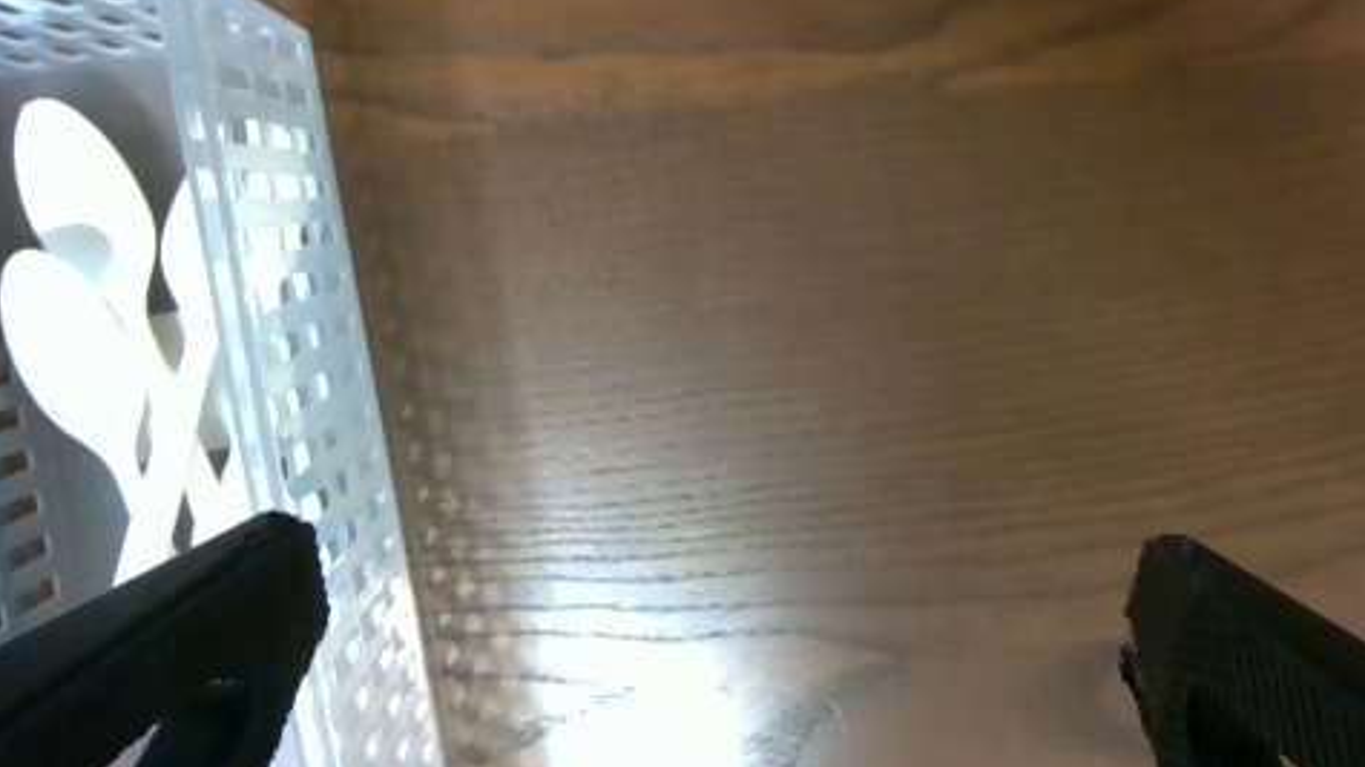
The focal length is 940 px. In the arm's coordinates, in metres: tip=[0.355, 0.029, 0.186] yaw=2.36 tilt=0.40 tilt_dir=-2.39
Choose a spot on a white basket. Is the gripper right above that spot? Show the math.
White basket: at (58, 4)
Going straight down, the gripper lands at: (712, 351)
Gap right in the picture: about -0.164 m
Gap up in the picture: about 0.093 m
Picture right, in the arm's axes = (cos(yaw), sin(yaw)) = (cos(2.36), sin(2.36)) = (-0.710, 0.704)
Picture up, in the arm's axes = (-sin(yaw), cos(yaw)) = (-0.704, -0.710)
Move = gap right * picture right + gap up * picture up = -0.164 * (-0.710, 0.704) + 0.093 * (-0.704, -0.710) = (0.051, -0.181) m
New position = tip + move = (0.355, 0.029) + (0.051, -0.181) = (0.406, -0.152) m
Distance to move = sqrt(0.051^2 + (-0.181)^2) = 0.188 m
Lined up (within 0.02 m)? 0.188 >= 0.02, so no
